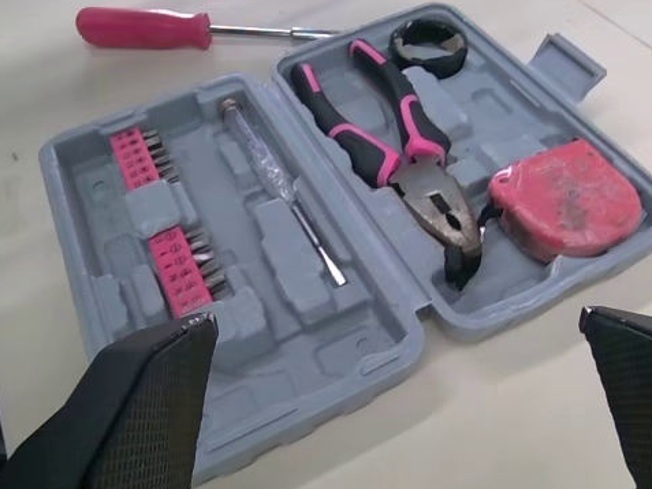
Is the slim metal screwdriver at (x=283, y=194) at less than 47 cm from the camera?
Yep
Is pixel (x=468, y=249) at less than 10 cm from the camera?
Nope
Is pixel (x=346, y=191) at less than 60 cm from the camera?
Yep
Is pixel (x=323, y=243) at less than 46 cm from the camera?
Yep
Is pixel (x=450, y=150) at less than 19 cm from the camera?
Nope
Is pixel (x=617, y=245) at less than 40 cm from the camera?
Yep
